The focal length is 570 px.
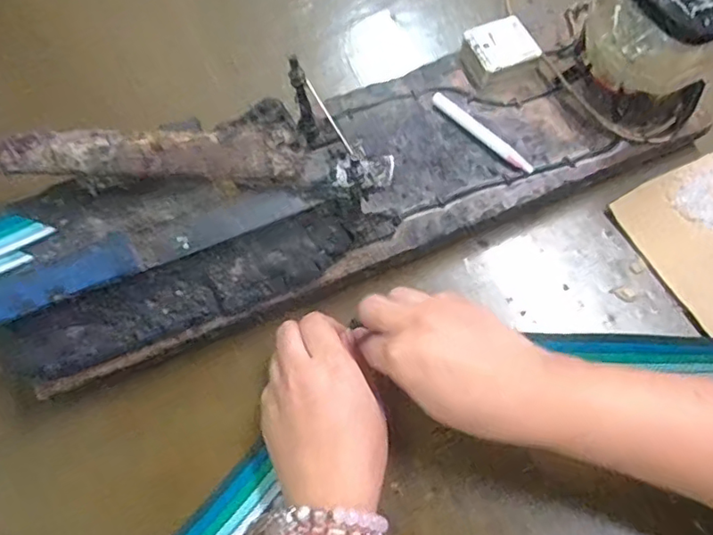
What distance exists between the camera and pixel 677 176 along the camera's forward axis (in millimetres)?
434

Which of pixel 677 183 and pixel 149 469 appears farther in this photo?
pixel 677 183

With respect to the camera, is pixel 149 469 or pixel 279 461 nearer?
pixel 279 461

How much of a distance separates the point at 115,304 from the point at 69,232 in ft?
0.247

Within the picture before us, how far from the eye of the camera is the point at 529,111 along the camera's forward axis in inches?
17.56

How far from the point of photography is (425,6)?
550 millimetres

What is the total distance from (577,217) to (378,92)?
0.183m

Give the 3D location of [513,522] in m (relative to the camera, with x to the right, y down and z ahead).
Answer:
(0.093, 0.151, 0.334)

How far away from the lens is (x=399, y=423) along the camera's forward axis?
0.354 meters

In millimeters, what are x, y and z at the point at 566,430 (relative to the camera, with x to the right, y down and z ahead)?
(107, 83, 290)

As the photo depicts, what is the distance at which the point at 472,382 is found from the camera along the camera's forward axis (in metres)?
0.301

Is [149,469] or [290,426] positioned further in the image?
[149,469]

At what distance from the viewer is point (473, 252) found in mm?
421

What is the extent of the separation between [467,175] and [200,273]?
0.665 feet

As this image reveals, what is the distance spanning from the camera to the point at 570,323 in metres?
0.388

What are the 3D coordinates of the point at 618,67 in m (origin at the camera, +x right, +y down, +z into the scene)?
(0.183, -0.139, 0.403)

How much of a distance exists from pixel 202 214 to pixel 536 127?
0.256 metres

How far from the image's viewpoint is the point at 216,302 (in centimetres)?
38.1

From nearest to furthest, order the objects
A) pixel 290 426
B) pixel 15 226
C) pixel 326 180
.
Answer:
pixel 290 426 → pixel 326 180 → pixel 15 226

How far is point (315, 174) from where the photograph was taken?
37.0 cm

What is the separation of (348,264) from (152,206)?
151 mm

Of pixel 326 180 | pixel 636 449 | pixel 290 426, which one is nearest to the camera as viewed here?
pixel 636 449

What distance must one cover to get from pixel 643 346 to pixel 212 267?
28.4 centimetres
